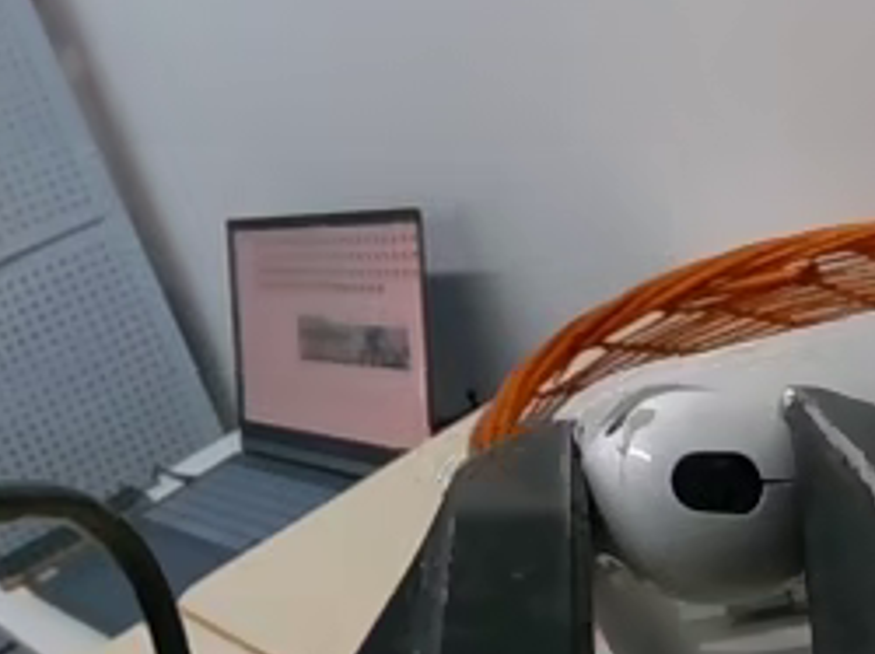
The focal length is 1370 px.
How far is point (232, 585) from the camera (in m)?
0.715
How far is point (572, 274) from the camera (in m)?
0.955
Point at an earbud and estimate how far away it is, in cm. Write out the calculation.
Position in the image: (687, 463)
Edge pixels: (682, 391), (697, 604)
Span in pixels = √((697 − 682)² + (604 − 391)²) = 214 px
Real span ≈ 1.5 cm
Distance from the camera = focal length × real span / span in pixels = 1370 × 1.5 / 214 = 9.6 cm
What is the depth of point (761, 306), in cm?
70.9
